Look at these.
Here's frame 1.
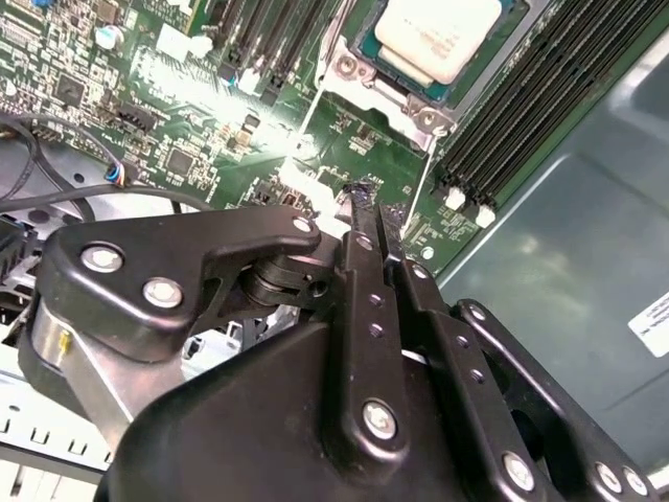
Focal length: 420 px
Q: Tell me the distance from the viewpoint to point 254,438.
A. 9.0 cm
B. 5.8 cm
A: B
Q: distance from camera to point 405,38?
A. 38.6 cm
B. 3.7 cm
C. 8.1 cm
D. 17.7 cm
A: D
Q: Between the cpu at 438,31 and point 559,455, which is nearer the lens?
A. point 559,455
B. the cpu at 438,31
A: A
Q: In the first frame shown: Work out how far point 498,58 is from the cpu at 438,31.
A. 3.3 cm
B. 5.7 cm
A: A
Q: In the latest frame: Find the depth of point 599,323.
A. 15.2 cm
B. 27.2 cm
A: A
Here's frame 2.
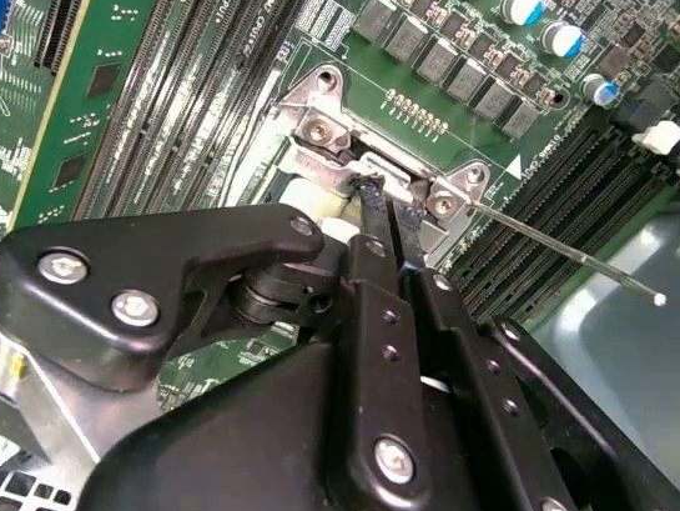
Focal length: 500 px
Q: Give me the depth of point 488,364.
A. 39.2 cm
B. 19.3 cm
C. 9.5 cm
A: C
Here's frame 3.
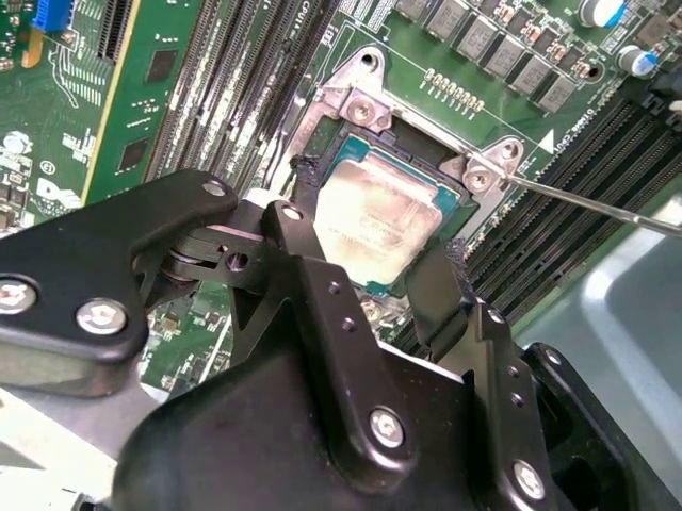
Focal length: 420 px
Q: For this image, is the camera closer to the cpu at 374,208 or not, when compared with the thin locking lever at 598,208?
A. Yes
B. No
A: B
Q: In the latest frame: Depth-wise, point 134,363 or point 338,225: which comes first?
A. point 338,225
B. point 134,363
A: B
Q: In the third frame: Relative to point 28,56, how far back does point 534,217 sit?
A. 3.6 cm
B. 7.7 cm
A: A
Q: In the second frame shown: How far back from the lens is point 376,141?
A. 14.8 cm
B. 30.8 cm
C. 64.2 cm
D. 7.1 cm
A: A
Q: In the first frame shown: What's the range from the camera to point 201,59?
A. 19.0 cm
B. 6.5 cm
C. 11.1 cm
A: A
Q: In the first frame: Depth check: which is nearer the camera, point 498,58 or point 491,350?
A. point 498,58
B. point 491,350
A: B
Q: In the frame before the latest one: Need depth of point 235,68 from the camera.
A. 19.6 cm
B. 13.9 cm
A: B
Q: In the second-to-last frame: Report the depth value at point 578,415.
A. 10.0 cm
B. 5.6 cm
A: A
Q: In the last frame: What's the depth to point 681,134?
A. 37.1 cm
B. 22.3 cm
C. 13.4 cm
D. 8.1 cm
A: C
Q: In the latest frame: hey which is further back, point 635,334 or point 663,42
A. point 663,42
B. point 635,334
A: B
